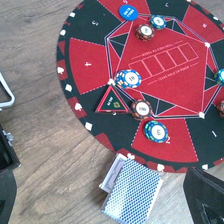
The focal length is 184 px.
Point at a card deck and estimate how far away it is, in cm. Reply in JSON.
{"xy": [131, 193], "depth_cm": 27.3}
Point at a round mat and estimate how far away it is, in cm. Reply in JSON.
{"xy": [87, 65], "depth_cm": 37.7}
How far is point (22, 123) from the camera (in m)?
0.316
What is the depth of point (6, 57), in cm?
35.2
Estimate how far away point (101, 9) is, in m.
0.437
